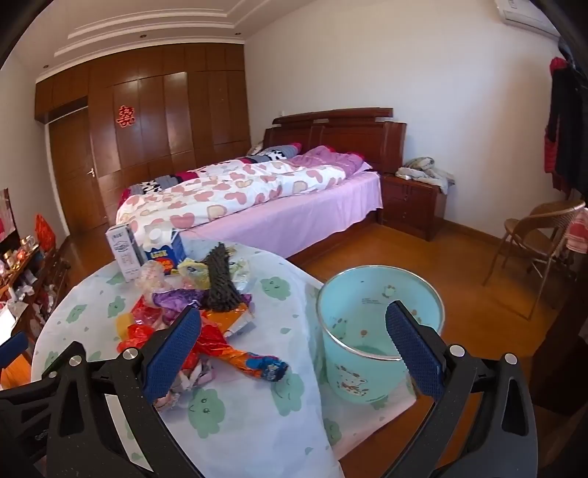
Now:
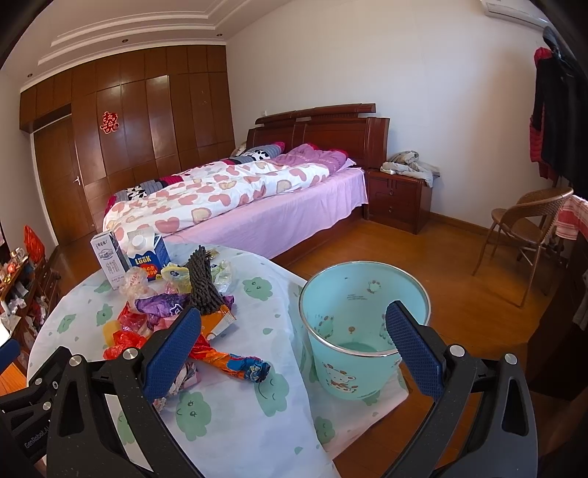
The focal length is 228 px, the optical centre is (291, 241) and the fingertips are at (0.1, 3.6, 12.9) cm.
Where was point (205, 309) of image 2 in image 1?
[223, 306]
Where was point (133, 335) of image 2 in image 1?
[149, 329]
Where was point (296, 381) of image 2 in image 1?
[310, 381]
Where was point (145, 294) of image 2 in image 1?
[162, 288]
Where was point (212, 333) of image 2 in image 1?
[229, 330]
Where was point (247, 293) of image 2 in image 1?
[265, 292]
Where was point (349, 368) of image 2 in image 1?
[362, 371]
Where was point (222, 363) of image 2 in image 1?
[239, 361]
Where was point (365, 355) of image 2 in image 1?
[378, 357]
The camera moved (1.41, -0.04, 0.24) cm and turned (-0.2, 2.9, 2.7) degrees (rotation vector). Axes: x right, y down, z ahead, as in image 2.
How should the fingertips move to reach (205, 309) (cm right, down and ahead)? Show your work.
Match in image 1: (223, 306)
Lens distortion: small
Without the rotation = (223, 306) rotated by (0.2, -2.9, -2.7) degrees = (214, 310)
Parallax in x = 214 - 205 = 9 px, too small to triangulate
Estimated depth ≈ 27.2 cm
Right of the camera ≈ -11.2 cm
Down from the camera ≈ 8.9 cm
Offset = (right, down, depth) - fingertips = (-11.2, 8.9, 27.2) - (0.1, 3.6, 12.9) = (-11.3, 5.3, 14.3) cm
Between the fingers? no
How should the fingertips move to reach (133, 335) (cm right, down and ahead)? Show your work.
Match in image 1: (149, 329)
Lens distortion: too large to triangulate
Estimated depth ≈ 20.1 cm
Right of the camera ≈ -18.5 cm
Down from the camera ≈ 11.1 cm
Offset = (right, down, depth) - fingertips = (-18.5, 11.1, 20.1) - (0.1, 3.6, 12.9) = (-18.6, 7.5, 7.2) cm
Between the fingers? no
